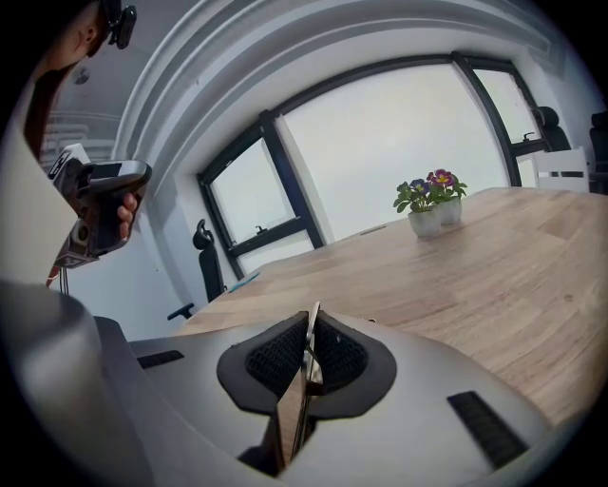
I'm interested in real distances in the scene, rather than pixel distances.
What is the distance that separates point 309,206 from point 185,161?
1142mm

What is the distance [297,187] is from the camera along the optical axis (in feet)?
3.03

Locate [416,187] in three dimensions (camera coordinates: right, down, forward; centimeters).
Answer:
(25.6, -13.0, 28.5)

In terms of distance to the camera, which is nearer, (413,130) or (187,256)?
(413,130)

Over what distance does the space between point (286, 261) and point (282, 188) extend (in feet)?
1.99

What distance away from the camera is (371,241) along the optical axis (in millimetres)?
470

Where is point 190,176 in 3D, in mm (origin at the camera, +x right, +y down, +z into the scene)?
(-1170, -646, 1096)

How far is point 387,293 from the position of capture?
201 mm

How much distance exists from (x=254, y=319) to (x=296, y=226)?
32.03 inches

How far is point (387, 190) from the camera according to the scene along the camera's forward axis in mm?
857

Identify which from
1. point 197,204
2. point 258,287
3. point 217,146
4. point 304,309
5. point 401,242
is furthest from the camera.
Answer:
point 197,204

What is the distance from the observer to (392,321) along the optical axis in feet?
0.48

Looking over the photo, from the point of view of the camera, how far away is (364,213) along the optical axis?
3.106ft

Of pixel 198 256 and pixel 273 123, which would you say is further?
pixel 198 256

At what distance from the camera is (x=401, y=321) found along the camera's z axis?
0.14 meters

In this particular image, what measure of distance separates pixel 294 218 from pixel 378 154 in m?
0.73

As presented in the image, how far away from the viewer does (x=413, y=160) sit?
0.74 meters
